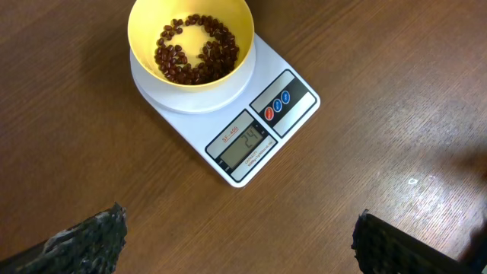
### Say how the jaws should travel, in their own frame, to arrive at the pale-yellow bowl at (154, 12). Give it in centimetres.
Left by 9.2 cm; up by 7.6 cm; forward by 21.3 cm

### Is the white scale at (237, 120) less than 10 cm from where the fingers end? Write 1 for yes and 0 for no.
0

### In gripper-forward terms, how far away is the display from the tips in centimetres?
Around 18.7 cm

### How far left or right of the fingertips is the display in centimetres?
Right by 0.6 cm

